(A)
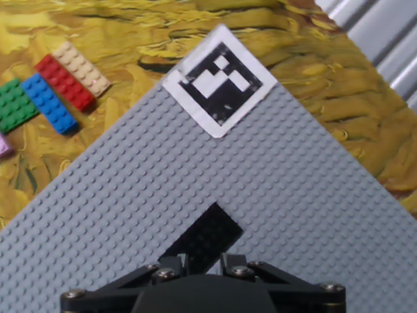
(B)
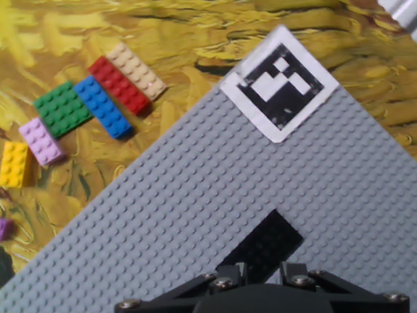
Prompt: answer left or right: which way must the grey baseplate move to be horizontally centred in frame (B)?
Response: left

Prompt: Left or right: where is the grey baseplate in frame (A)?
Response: right

